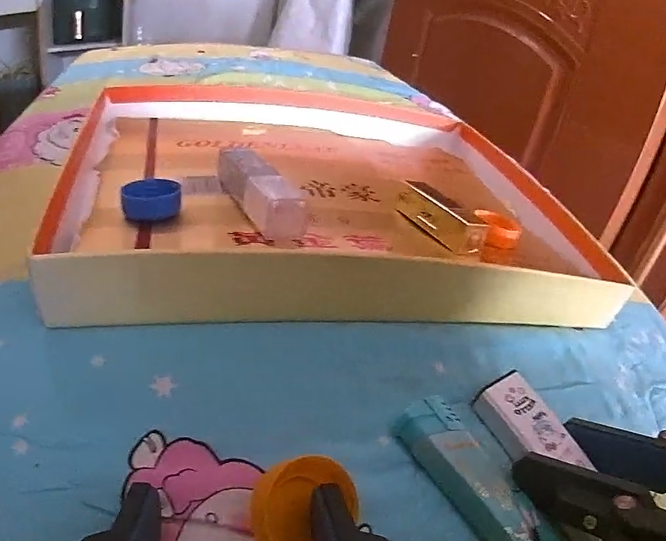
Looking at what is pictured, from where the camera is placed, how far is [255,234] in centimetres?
21.0

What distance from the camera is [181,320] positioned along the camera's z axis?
0.164 metres

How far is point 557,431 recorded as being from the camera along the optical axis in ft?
0.508

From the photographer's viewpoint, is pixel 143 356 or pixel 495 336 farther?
pixel 495 336

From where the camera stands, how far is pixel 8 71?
4.762 feet

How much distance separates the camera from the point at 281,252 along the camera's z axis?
0.516 feet

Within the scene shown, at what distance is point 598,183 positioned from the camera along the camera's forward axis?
67.3cm

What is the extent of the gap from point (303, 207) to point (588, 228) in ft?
2.206

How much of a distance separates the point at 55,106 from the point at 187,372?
0.353 meters

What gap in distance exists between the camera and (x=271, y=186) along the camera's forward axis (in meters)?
0.211

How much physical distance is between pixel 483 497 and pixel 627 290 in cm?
17.5

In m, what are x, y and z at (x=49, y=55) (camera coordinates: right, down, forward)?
(-1.036, -0.936, 1.450)

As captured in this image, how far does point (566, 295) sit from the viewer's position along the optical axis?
0.710 ft

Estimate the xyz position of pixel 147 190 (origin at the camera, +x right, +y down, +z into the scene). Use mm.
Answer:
(-89, -43, 214)

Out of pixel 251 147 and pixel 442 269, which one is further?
pixel 251 147

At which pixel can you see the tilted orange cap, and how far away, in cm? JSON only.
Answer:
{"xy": [306, 509], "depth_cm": 10.8}

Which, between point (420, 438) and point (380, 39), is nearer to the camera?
point (420, 438)

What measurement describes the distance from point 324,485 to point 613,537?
0.283ft
